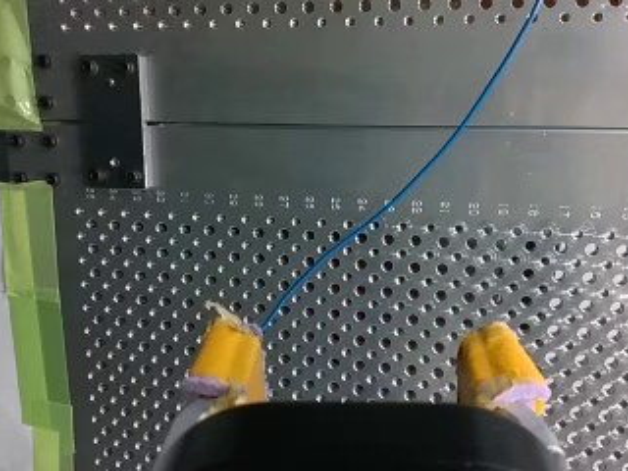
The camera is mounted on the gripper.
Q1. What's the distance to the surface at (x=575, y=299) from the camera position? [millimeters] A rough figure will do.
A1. Roughly 400 millimeters from the viewpoint.

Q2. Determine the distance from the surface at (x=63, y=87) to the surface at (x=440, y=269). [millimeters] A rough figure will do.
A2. Approximately 320 millimeters.

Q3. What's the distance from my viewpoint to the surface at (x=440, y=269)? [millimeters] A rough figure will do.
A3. Its depth is about 426 millimeters.

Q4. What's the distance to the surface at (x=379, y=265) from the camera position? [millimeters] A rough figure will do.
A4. It's about 433 millimeters away.

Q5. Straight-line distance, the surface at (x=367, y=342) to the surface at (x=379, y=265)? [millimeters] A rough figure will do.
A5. Straight line: 61 millimeters.

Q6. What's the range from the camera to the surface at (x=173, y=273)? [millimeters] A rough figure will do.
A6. I'd say 477 millimeters.

